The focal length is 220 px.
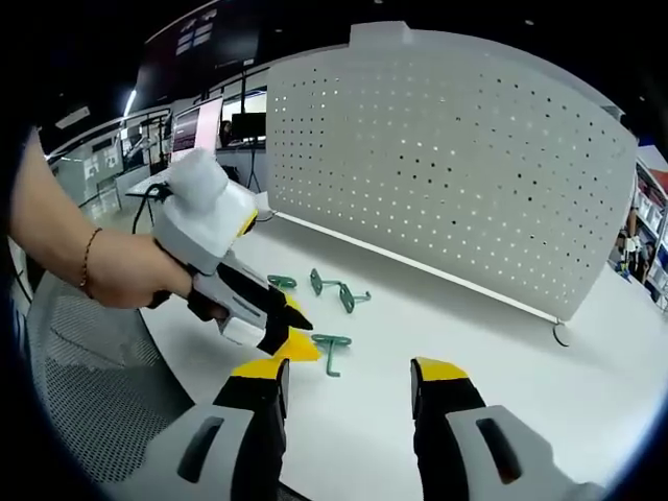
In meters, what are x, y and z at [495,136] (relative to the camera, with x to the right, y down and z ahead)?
(0.199, -0.162, 0.215)

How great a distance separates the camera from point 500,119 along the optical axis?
19.9 centimetres

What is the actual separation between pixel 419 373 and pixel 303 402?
0.493 ft

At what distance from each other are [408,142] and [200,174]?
0.282m

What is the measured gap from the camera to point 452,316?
0.926ft

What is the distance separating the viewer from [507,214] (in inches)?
9.99

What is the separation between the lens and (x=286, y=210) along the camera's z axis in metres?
0.495

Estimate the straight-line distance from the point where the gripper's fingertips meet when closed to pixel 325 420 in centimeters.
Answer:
10.8

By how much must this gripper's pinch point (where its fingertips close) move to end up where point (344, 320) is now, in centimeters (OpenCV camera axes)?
(-1.5, 2.6, 14.3)

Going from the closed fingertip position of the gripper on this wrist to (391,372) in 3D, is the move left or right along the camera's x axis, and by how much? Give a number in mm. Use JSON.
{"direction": "right", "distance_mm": 36}

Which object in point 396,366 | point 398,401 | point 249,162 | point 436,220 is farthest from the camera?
point 249,162

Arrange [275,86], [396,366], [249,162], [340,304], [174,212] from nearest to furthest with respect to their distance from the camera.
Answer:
[174,212]
[396,366]
[340,304]
[275,86]
[249,162]

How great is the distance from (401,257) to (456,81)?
30.8 centimetres

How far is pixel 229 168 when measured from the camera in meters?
2.171

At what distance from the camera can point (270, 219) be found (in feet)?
1.647

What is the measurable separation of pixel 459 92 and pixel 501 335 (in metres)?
0.349

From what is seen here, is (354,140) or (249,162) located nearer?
(354,140)

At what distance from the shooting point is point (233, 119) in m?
2.117

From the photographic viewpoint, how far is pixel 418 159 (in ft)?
0.966

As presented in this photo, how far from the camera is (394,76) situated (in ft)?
0.800

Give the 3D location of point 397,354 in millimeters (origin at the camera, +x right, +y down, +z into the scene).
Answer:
(57, 112, 231)

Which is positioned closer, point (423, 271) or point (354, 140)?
point (354, 140)

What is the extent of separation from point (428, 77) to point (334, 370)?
1.295ft

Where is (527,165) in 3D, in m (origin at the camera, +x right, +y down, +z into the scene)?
(0.244, -0.124, 0.206)

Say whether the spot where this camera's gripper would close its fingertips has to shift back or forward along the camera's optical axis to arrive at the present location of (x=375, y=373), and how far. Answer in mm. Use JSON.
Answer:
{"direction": "forward", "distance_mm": 83}

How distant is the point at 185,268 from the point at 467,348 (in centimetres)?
30.9

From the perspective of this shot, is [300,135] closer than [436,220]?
No
